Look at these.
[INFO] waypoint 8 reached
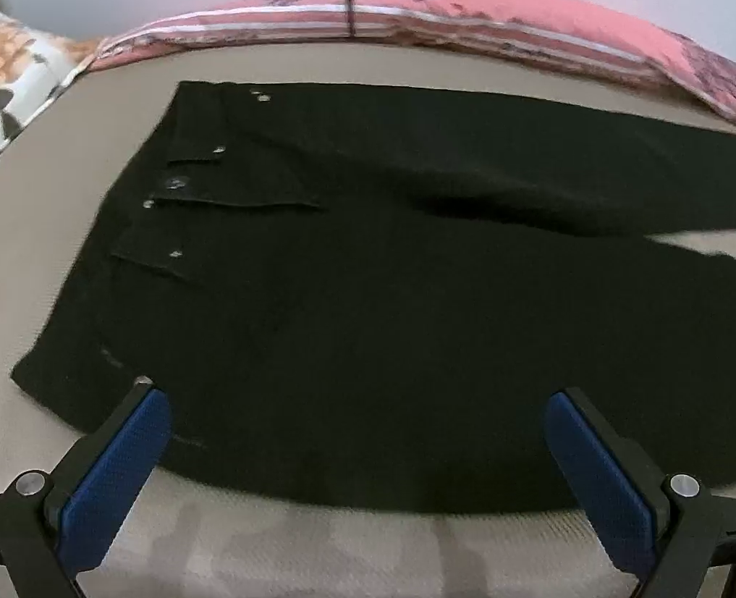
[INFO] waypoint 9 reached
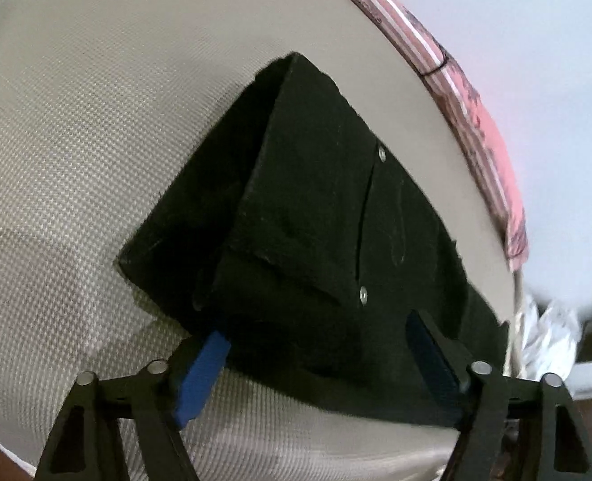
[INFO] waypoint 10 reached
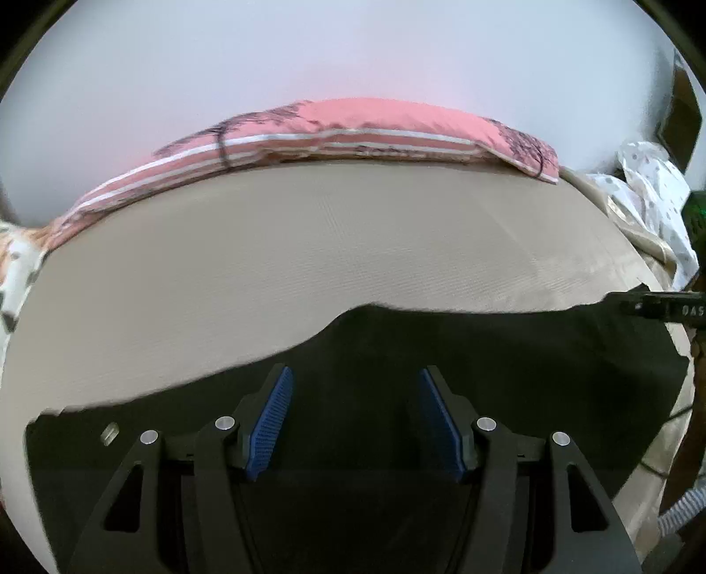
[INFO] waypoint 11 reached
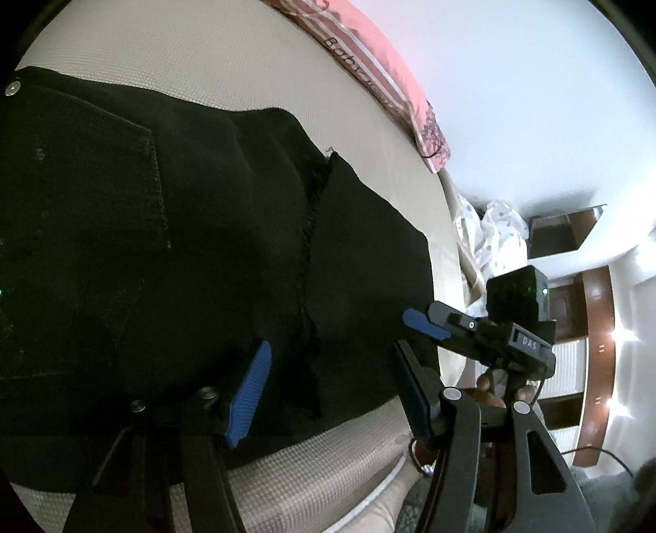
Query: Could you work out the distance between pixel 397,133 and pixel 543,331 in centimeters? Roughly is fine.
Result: 45
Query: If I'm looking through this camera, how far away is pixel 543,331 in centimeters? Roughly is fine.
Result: 18
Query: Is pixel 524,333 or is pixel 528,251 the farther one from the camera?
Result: pixel 528,251
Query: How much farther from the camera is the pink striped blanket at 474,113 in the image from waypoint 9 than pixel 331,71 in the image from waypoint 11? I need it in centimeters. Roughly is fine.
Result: 10
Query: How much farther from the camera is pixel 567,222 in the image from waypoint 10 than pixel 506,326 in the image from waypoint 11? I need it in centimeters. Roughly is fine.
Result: 20
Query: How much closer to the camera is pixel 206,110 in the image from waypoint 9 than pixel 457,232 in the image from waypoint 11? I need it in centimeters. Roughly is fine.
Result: 74
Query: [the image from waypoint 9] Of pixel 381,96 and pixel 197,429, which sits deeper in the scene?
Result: pixel 381,96
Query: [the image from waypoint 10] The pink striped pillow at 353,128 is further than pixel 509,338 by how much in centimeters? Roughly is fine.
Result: 13
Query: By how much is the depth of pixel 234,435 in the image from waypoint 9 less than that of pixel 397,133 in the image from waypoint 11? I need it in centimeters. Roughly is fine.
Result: 32
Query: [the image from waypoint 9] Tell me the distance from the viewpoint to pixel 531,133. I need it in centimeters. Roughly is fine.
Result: 48
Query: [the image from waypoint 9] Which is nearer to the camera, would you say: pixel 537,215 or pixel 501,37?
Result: pixel 501,37
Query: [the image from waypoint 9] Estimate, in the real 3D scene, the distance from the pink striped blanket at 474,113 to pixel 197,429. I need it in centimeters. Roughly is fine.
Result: 58
